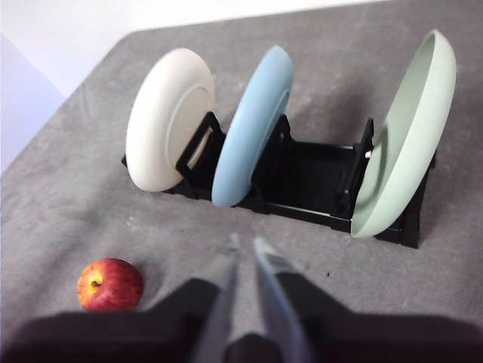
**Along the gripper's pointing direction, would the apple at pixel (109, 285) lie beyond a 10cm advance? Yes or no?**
yes

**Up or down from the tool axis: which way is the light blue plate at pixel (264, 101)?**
up

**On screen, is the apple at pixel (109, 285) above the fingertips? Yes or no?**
no

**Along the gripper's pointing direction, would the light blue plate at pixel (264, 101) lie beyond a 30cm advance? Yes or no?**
no

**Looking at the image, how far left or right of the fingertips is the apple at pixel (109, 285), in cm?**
left 16.1cm

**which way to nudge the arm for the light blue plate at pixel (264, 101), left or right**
right

